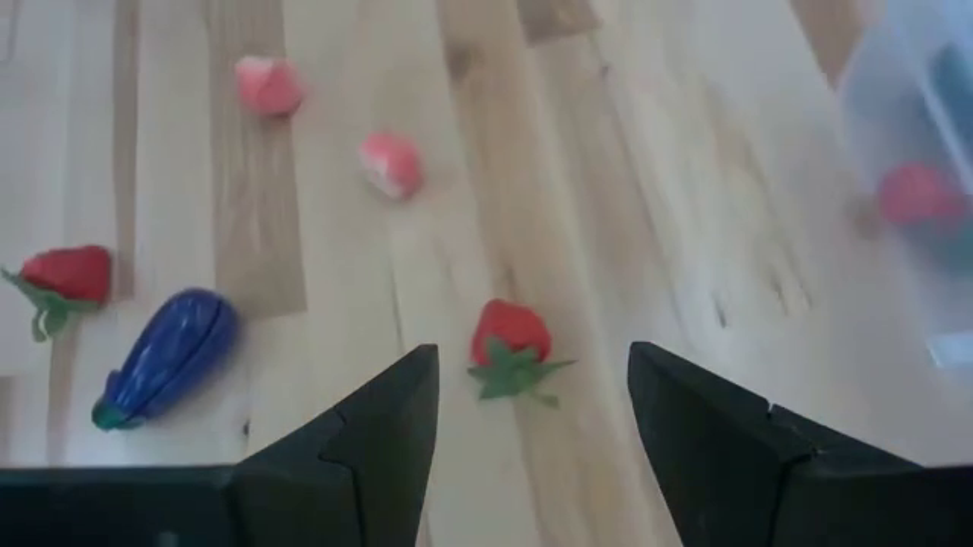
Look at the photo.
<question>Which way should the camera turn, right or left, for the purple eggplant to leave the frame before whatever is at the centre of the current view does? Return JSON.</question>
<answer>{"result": "right"}</answer>
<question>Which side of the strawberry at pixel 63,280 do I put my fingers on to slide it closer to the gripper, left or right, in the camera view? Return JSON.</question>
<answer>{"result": "left"}</answer>
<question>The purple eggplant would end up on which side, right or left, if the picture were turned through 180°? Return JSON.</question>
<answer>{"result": "right"}</answer>
